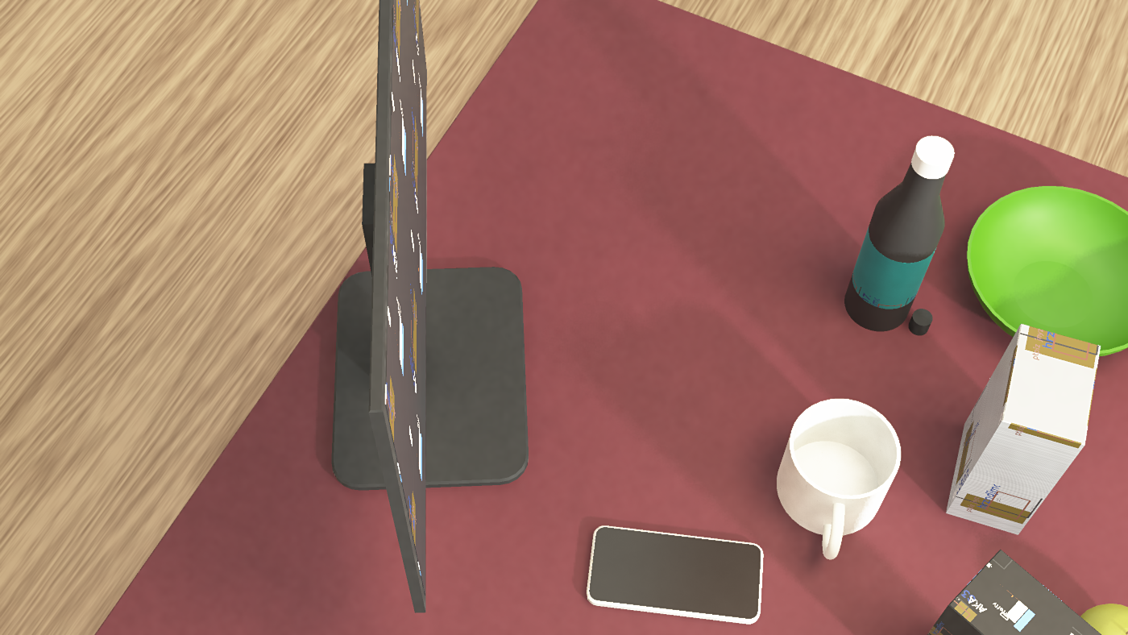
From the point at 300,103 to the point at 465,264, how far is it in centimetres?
112.4

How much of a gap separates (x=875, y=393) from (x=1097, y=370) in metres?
0.207

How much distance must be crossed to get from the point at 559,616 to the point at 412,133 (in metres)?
0.410

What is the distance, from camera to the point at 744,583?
3.840 ft

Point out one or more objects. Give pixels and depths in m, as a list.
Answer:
- phone [675, 574]: 1.174 m
- bowl [1054, 264]: 1.342 m

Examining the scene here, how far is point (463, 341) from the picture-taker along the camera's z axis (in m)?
1.284

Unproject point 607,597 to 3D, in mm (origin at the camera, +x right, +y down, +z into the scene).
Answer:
(36, 229, 1163)

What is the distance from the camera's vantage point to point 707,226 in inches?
53.72

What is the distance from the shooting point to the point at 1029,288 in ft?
4.357

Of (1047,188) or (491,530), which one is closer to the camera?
(491,530)

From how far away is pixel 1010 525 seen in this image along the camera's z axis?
3.919ft

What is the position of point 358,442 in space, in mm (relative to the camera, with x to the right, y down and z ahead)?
(-178, 108, 1231)

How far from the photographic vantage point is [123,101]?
7.746 ft

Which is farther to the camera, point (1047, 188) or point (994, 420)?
point (1047, 188)

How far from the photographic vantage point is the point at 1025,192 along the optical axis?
133.1cm

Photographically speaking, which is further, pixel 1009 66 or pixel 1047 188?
pixel 1009 66

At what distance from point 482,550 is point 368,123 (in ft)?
4.224

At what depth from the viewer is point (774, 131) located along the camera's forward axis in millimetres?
1426
